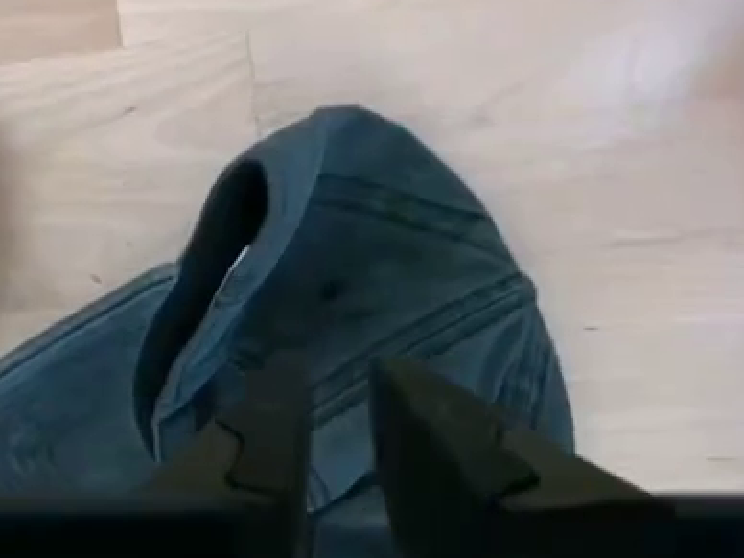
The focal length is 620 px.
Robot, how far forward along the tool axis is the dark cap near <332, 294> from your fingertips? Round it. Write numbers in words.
eleven centimetres
